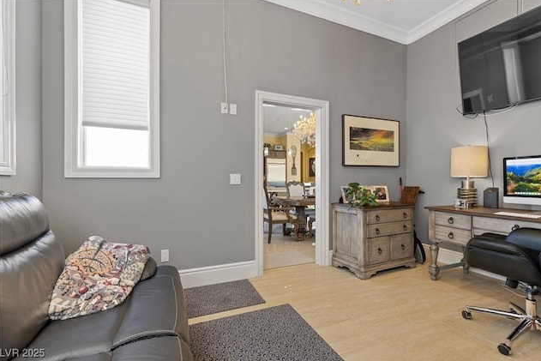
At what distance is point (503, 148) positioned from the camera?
2865 mm

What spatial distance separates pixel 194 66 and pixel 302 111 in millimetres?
5238

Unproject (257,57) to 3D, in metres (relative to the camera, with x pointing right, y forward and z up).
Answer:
(-0.15, 3.02, 1.43)

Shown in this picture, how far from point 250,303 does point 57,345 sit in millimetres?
1544

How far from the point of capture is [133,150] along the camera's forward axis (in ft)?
8.42

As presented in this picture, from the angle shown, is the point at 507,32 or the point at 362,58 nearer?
the point at 507,32

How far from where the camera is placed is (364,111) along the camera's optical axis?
370 cm

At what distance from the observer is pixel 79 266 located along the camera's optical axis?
60.6 inches

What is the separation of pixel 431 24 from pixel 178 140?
3727mm

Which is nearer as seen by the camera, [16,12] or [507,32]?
[16,12]

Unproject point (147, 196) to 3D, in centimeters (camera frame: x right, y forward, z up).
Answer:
(-121, 257, -16)

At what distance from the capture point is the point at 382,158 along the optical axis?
12.5 ft

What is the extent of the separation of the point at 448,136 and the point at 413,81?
1069 mm

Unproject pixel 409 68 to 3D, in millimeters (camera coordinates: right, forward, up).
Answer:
(2139, 3996, 1730)

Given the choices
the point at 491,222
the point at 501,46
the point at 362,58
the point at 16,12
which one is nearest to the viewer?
the point at 16,12

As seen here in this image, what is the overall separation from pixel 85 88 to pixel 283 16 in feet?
7.59

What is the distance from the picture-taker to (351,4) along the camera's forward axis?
331 centimetres

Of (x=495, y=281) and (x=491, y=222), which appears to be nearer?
(x=491, y=222)

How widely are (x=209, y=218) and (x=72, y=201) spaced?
1.23 meters

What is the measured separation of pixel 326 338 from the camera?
183 cm

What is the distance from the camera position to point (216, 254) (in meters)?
2.84

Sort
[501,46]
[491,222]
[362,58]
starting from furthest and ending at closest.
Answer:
[362,58] → [501,46] → [491,222]

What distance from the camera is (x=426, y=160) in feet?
12.2
